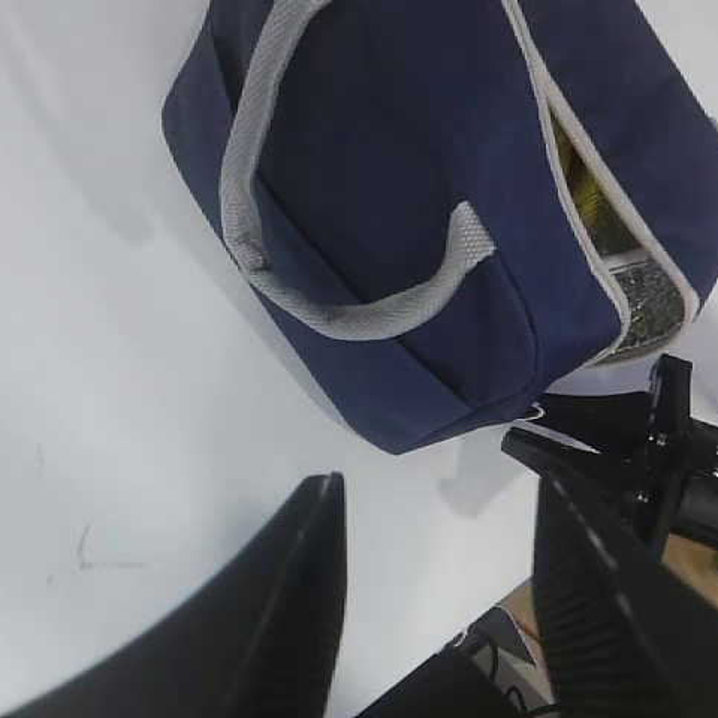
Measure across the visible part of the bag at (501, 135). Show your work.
Physical span: about 21.3 cm
Endpoints: (251, 287), (658, 40)
Apparent span = sqrt((658 - 251)^2 + (287 - 40)^2) = 476 px
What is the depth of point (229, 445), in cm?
40.6
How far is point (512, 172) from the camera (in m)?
0.262
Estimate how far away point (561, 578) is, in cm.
10.1
